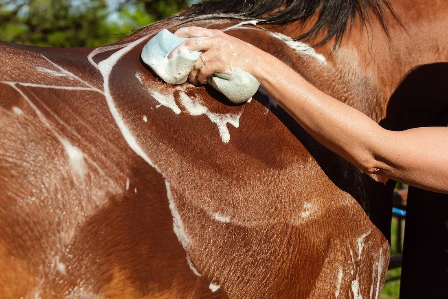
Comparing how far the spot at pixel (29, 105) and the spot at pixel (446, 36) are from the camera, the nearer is the spot at pixel (29, 105).
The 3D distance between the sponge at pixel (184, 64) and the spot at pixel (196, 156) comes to 15 cm.
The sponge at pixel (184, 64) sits 104 cm from the camera.
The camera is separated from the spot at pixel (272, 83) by 107 cm.
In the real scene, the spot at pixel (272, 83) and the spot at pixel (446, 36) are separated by 49 cm, point to point.
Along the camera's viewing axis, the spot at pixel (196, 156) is 103 cm out.
